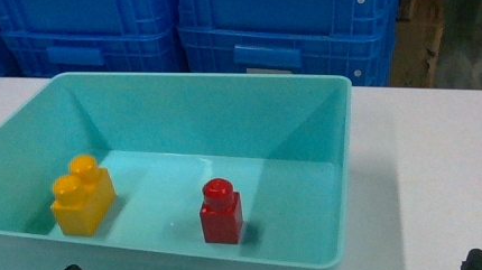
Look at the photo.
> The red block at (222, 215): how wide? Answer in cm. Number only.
3.5
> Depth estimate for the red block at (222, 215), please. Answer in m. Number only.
0.387
